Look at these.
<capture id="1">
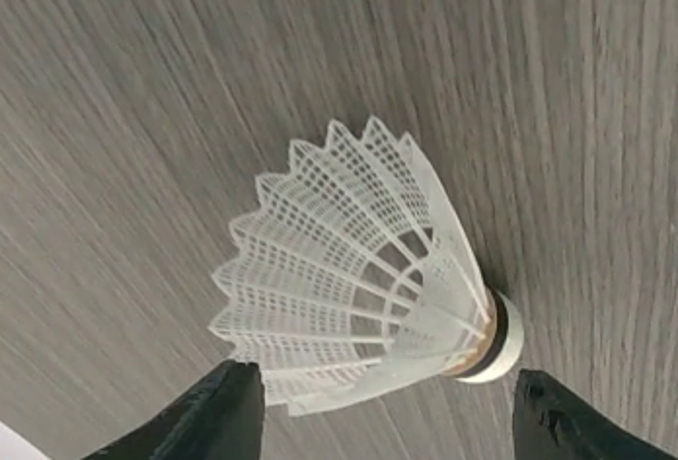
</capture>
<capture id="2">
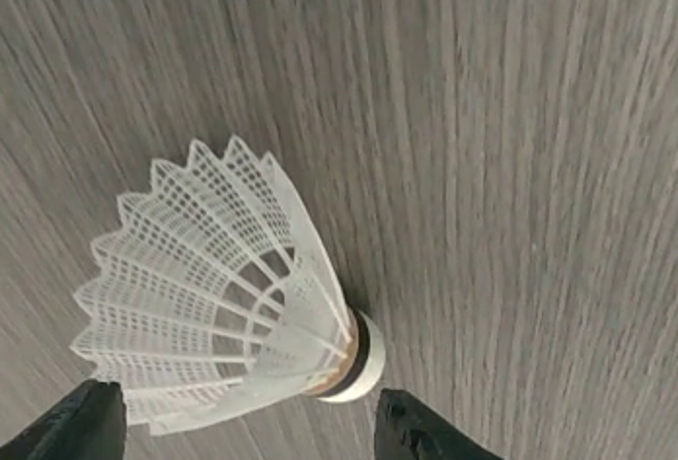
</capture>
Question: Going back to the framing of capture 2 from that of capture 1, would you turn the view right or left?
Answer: right

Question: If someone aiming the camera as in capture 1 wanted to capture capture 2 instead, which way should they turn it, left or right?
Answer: right

